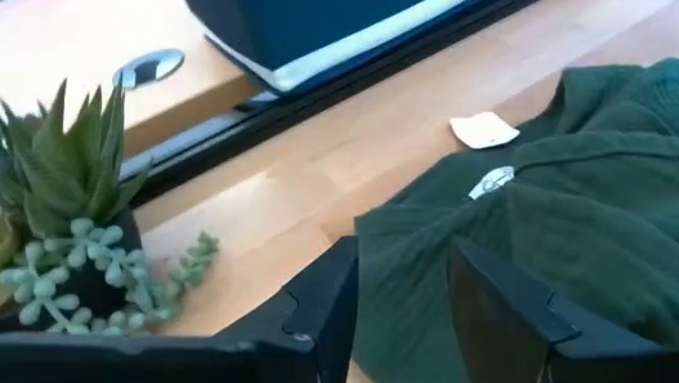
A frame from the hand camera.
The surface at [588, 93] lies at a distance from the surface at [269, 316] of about 9.7 inches.
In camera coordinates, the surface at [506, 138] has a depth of 11.2 inches.
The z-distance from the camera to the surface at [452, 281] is 3.8 inches.
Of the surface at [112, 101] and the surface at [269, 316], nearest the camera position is the surface at [269, 316].
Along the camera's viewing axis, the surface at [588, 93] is 9.4 inches out.
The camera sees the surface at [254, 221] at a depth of 10.9 inches.
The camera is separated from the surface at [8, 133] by 7.9 inches.
